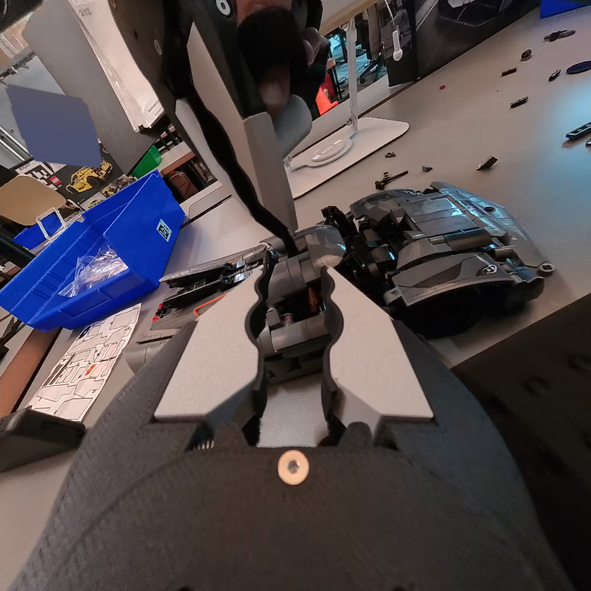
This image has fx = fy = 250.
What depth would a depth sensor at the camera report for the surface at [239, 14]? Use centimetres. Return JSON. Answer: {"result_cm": 11.4}
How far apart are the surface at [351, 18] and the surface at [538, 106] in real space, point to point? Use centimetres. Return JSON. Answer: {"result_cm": 24.5}
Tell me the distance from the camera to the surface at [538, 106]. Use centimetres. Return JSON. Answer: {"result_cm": 28.1}
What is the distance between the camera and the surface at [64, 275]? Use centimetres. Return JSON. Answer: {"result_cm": 45.5}
